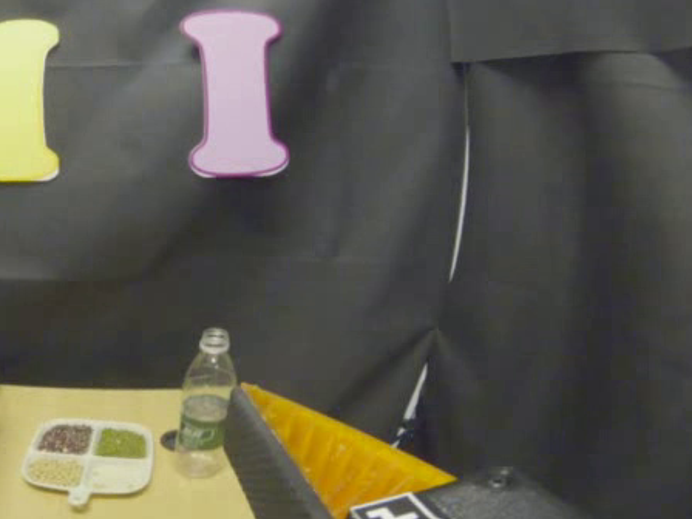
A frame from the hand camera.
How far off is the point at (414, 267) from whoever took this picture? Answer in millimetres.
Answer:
Maybe 935 mm.
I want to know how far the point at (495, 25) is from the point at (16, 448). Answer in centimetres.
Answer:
My estimate is 101.9 cm.
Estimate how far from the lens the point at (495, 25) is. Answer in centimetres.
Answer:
About 74.8 cm from the camera.
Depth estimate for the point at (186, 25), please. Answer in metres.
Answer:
Around 0.650 m.
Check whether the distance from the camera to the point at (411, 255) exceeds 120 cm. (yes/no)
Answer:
No.
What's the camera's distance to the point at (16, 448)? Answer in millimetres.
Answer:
The depth is 490 mm.
